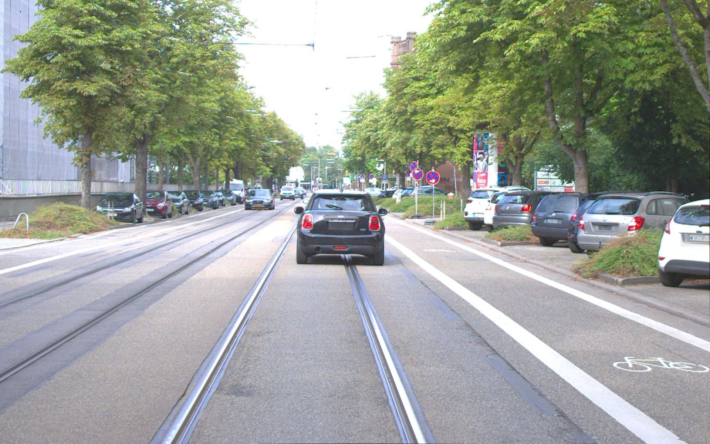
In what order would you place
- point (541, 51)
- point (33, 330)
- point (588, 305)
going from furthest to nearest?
point (541, 51) → point (588, 305) → point (33, 330)

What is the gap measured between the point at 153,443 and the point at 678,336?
24.8 ft

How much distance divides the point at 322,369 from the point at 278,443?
2.91m

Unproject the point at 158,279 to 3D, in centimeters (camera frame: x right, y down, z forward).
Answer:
(-298, 95, 1946)

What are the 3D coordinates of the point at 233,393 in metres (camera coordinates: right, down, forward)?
(-0.87, 1.27, 9.22)

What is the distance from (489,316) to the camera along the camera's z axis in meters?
15.0

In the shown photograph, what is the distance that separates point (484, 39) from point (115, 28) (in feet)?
51.5

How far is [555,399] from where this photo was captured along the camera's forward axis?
928 centimetres

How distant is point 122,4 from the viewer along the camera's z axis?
1894 inches

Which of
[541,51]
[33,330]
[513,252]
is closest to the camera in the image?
[33,330]

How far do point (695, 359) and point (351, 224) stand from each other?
1204 centimetres

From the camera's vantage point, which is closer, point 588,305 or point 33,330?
point 33,330

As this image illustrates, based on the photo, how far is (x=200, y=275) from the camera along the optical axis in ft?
66.9

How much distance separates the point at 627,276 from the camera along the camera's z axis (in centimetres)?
2039

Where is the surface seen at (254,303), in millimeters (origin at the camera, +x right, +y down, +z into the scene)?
(-1221, 1062, 15779)

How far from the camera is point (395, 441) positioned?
7588mm

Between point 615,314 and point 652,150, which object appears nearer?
point 615,314

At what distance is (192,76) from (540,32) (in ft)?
74.6

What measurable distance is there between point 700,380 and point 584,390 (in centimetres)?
123

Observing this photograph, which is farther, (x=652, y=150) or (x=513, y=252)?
(x=652, y=150)

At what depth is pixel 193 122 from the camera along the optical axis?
72491 mm

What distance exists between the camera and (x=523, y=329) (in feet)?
44.4

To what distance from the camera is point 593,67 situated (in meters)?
37.8
